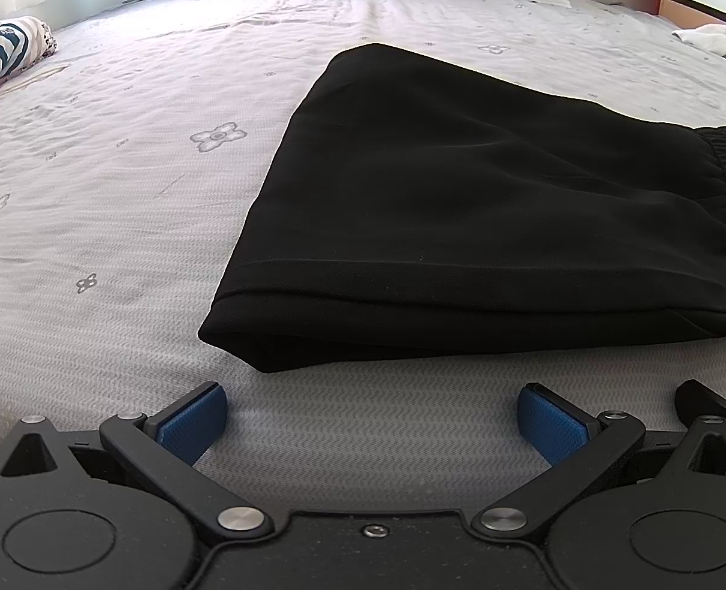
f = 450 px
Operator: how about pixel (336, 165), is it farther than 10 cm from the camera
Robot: Yes.
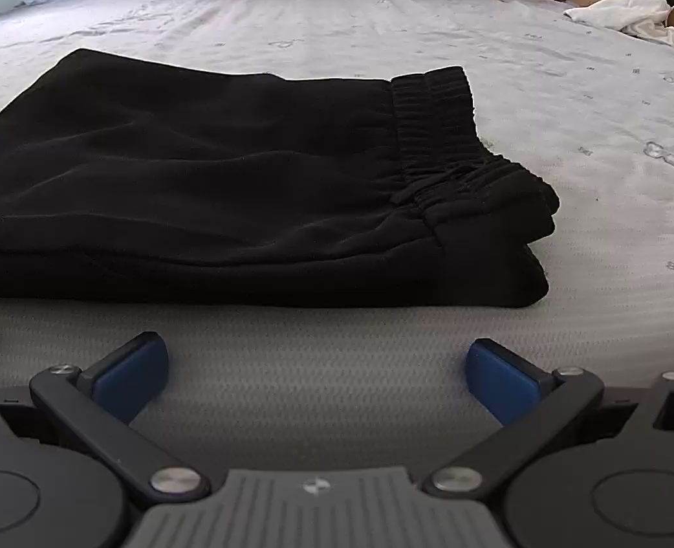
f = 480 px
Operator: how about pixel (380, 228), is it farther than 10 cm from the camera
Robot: Yes.
